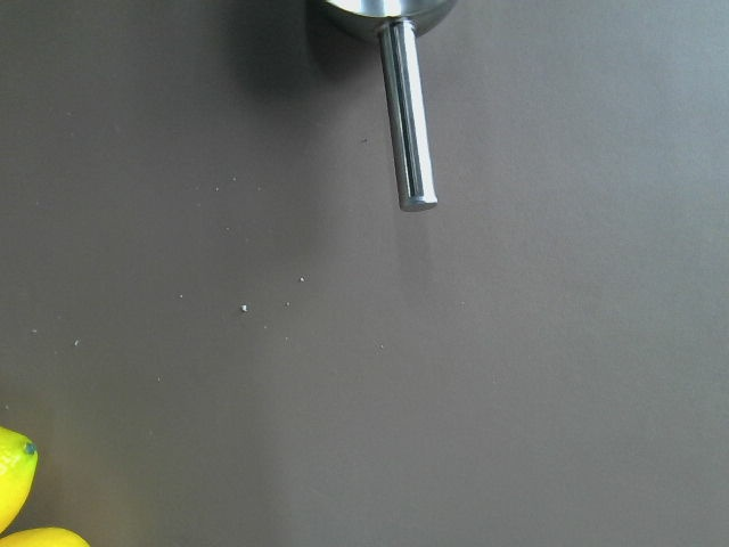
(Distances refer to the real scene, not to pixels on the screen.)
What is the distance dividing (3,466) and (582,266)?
327 millimetres

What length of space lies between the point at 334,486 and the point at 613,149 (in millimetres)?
255

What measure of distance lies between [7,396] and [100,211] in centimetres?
11.9

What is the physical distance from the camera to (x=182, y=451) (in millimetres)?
303

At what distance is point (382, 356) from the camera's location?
30.6cm

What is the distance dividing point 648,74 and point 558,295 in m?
0.141

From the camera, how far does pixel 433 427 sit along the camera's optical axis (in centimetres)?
30.7

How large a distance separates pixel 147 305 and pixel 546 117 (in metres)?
0.255

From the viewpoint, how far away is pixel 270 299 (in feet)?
0.998

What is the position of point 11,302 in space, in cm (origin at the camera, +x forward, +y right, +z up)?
(30.0, -20.2, -1.8)

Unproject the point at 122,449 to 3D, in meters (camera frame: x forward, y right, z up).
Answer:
(0.302, -0.140, -0.102)

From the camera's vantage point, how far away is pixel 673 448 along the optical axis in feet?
1.018

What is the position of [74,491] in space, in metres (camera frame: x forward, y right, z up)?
(0.302, -0.167, -0.126)

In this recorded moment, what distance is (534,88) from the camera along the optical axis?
1.009ft

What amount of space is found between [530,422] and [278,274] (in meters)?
0.170

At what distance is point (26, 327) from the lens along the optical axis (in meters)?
0.301

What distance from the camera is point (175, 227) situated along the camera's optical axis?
0.303 m

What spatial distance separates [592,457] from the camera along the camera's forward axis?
1.014ft
